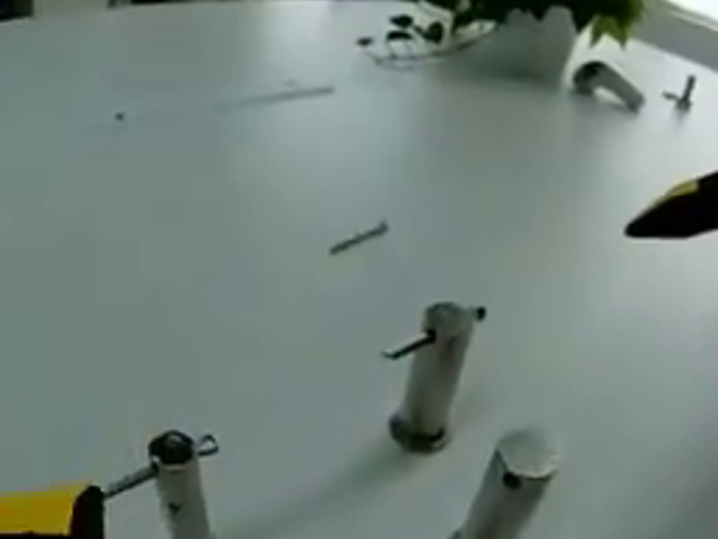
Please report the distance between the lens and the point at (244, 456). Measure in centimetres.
22.8 cm
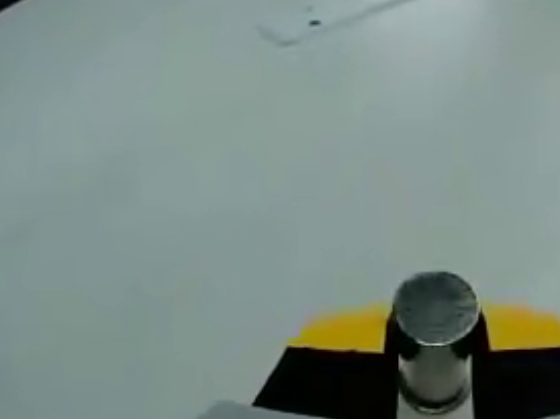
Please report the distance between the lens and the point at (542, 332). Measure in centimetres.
8.3 cm
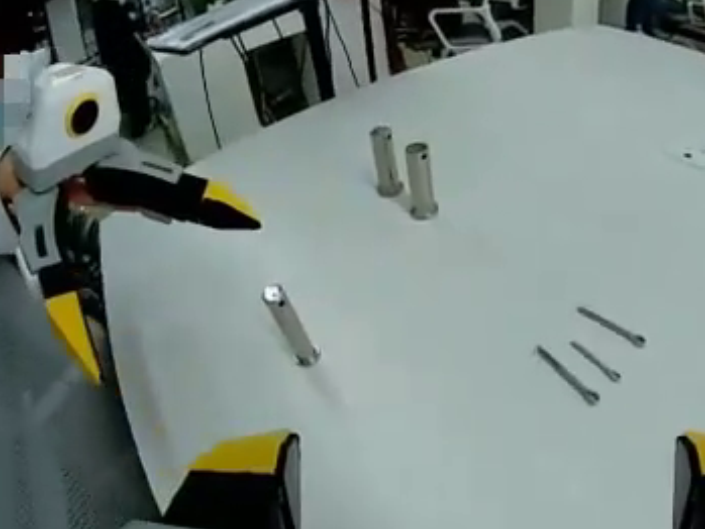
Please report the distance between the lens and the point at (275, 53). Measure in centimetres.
222.7 cm
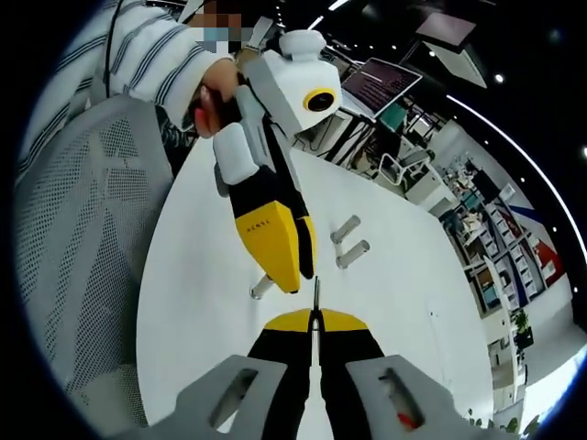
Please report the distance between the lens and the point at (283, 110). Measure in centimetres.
13.0 cm
